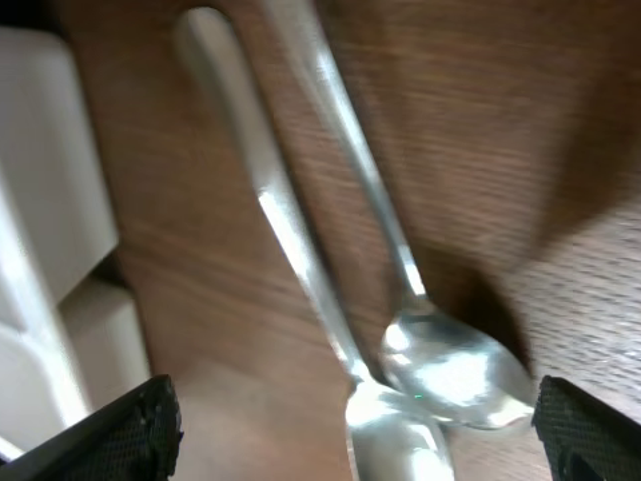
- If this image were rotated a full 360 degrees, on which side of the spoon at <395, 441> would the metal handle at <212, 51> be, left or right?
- Left
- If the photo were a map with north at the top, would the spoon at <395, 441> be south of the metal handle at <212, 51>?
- Yes
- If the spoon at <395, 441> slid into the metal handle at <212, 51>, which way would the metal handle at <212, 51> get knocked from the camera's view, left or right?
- Left
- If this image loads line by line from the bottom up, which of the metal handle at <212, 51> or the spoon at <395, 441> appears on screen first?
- The spoon
